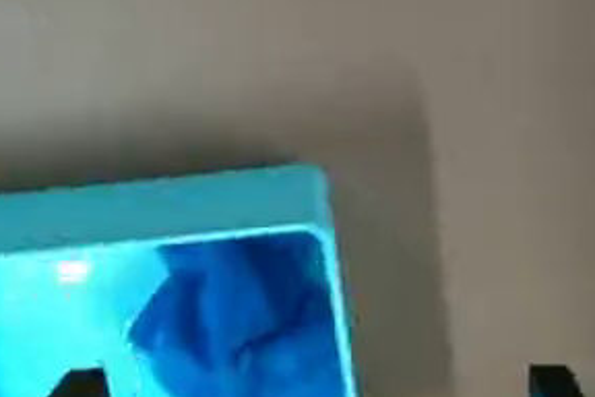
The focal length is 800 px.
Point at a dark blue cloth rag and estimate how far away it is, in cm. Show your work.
Pixel: (236, 331)
Opposite edges: (141, 350), (334, 332)
Size in pixels = √((334 - 141)² + (350 - 332)²) = 194 px
Physical size ≈ 12.5 cm
Distance = focal length · physical size / size in pixels = 800 · 12.5 / 194 = 51.5 cm
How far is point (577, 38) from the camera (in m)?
0.49
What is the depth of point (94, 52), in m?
0.50
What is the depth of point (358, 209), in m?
0.53
